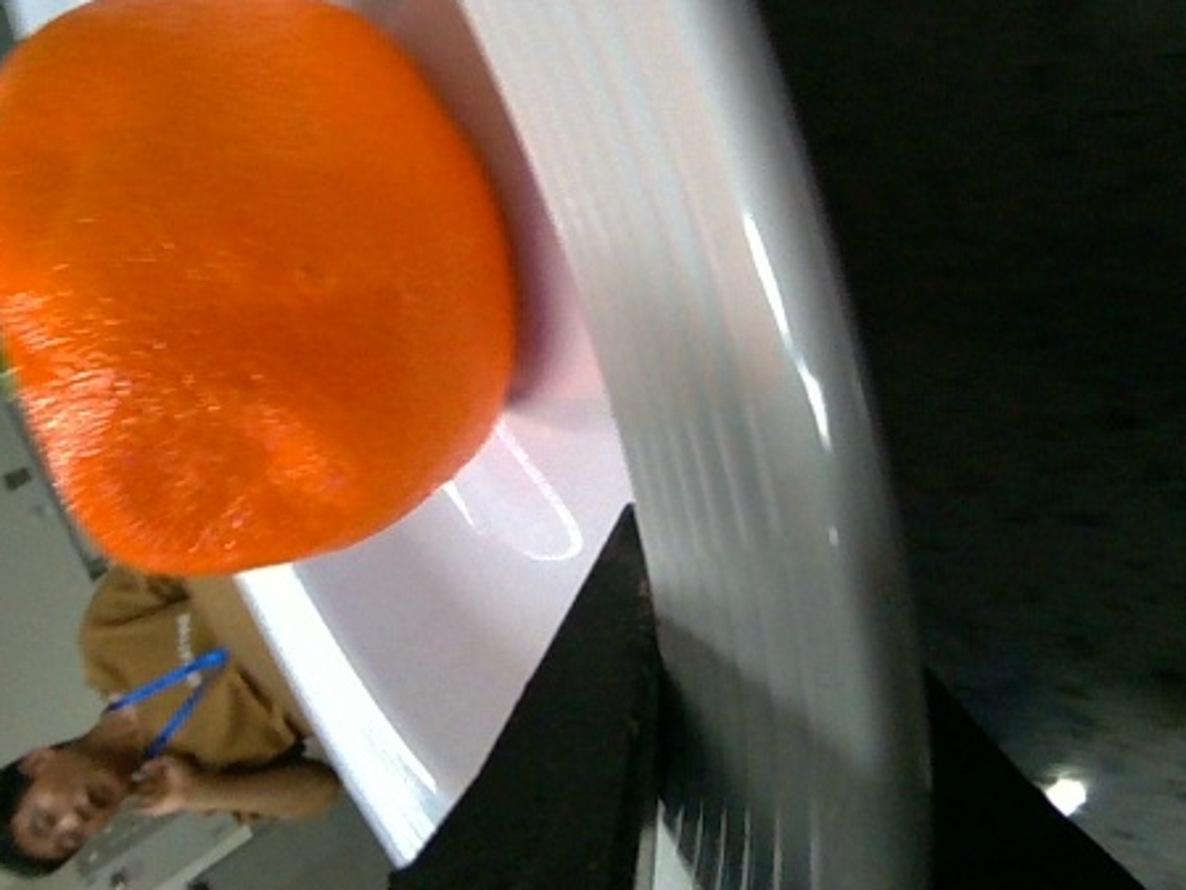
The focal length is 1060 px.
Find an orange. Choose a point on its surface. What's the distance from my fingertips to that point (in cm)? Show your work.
Where the fingertips would meet: at (680, 537), depth: about 10.0 cm
Orange: at (236, 223), depth: about 11.3 cm
Ahead = object depth - fingertip depth = 11.3 - 10.0 = 1.3 cm
Right of the fingertips: about -4.7 cm
Down from the fingertips: about -3.1 cm
Total distance = sqrt(ahead^2 + right^2 + down^2) = sqrt(1.3^2 + (-4.7)^2 + (-3.1)^2) = 5.8 cm
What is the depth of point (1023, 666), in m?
0.114
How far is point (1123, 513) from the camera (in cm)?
9.7
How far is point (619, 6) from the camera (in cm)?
5.7
